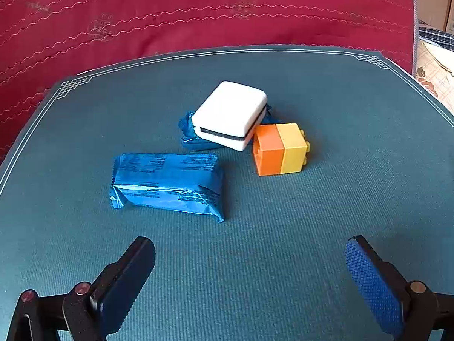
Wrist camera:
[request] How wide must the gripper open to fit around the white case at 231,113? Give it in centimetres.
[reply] 5.1 centimetres
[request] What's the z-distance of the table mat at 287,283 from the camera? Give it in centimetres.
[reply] 14.1 centimetres
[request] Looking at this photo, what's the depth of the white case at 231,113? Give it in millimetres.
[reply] 181 millimetres
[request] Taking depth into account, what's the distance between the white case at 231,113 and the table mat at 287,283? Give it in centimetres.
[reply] 13.3 centimetres
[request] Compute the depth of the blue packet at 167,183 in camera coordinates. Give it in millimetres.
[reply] 163 millimetres
